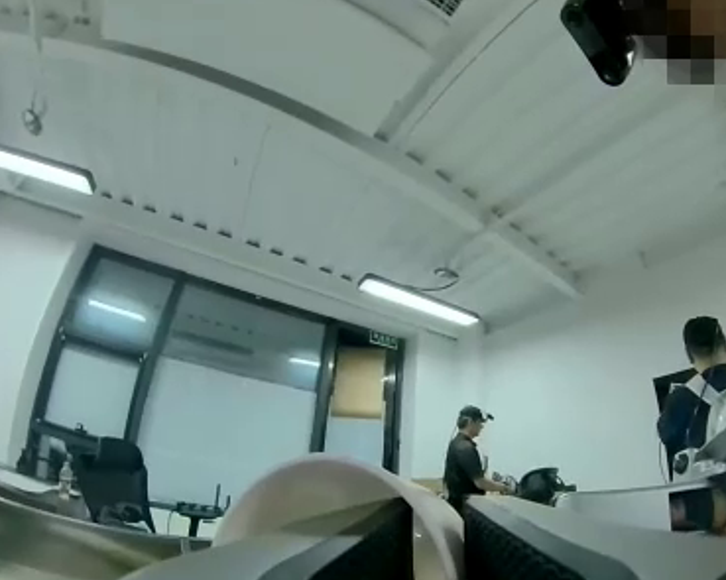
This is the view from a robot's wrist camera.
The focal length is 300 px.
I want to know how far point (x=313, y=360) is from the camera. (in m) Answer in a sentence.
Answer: Point (x=313, y=360) has a depth from the camera of 3.416 m.
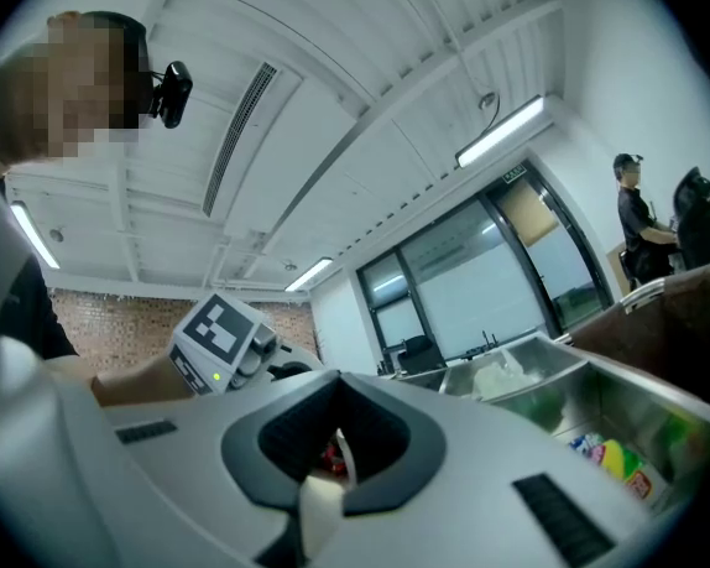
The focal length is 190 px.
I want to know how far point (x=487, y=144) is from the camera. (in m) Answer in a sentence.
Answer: Point (x=487, y=144) has a depth from the camera of 1.469 m.
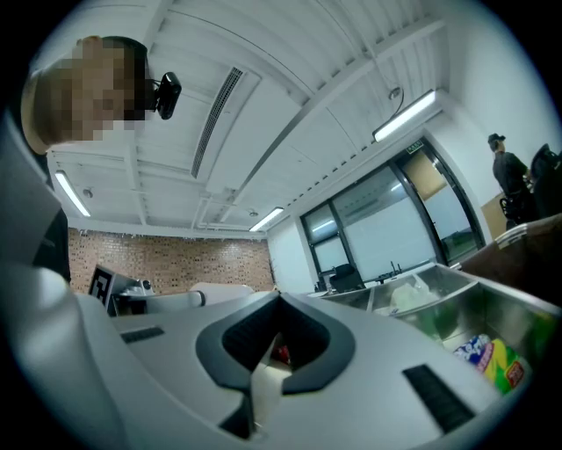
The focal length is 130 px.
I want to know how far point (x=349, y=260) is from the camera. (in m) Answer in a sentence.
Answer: Point (x=349, y=260) has a depth from the camera of 2.741 m.
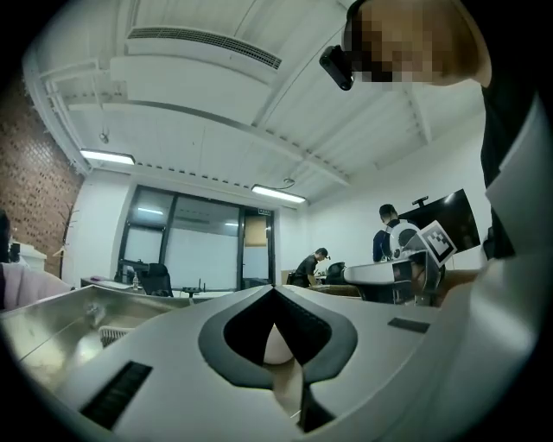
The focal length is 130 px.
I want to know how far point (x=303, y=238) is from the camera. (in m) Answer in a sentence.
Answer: Point (x=303, y=238) has a depth from the camera of 3.869 m.
